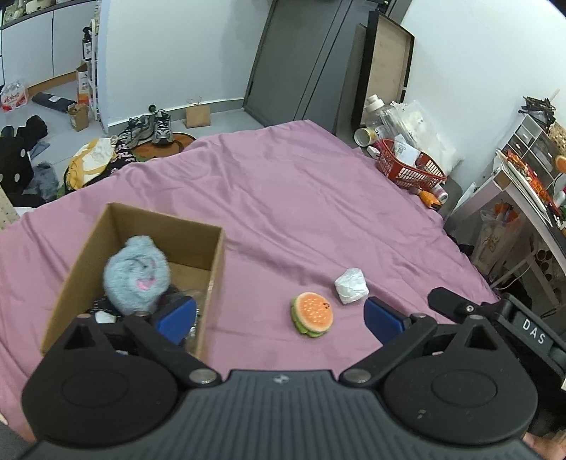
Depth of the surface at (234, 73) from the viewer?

about 130.9 centimetres

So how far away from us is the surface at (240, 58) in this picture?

about 124.6 centimetres

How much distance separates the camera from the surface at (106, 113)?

about 97.6 centimetres

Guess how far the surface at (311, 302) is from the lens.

about 31.7 centimetres

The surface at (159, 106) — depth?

about 115.8 centimetres

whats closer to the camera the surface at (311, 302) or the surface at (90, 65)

the surface at (311, 302)

